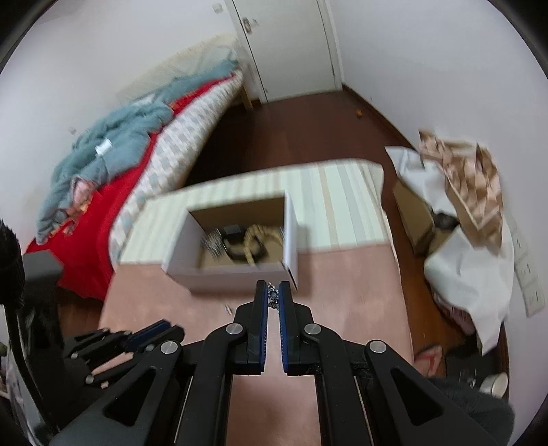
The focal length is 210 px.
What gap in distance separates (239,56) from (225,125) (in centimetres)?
76.0

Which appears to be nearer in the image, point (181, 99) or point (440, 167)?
point (440, 167)

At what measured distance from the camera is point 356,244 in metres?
0.30

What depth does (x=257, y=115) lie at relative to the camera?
1.85m

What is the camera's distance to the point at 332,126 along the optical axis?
1398 millimetres

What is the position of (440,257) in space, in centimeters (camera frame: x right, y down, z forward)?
(55.1, 7.8, 52.8)

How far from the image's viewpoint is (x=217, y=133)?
179.9 centimetres

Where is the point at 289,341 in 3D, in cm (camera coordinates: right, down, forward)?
(0.7, 4.1, 7.3)

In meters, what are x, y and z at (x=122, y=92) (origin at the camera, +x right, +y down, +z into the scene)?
(-1.804, -1.689, 1.619)

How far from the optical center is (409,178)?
63.8 cm

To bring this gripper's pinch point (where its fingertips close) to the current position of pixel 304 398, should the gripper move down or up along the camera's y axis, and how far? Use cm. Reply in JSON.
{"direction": "down", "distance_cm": 16.1}

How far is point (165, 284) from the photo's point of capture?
1.139 ft

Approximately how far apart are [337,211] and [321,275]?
122mm

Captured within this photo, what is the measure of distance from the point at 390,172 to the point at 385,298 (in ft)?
3.21

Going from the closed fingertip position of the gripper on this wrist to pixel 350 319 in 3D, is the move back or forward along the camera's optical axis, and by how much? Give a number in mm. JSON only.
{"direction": "forward", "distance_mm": 112}

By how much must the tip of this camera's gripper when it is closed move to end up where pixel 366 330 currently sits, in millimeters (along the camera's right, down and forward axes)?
(117, 86, 97)

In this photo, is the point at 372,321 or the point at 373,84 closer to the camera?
the point at 372,321

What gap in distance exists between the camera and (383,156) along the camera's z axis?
1.07 m

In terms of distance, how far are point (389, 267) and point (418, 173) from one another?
0.58m

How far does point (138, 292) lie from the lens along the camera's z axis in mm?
350

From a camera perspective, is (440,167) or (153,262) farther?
(440,167)

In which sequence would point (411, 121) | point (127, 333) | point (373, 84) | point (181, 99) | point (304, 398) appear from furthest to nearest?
point (181, 99), point (373, 84), point (411, 121), point (304, 398), point (127, 333)

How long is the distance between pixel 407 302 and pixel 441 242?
0.784 feet

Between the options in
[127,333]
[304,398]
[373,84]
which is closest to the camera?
[127,333]

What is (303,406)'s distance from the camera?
188mm

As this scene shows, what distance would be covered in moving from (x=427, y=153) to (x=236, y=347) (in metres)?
0.92

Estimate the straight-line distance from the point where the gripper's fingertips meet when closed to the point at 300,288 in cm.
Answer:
16.6
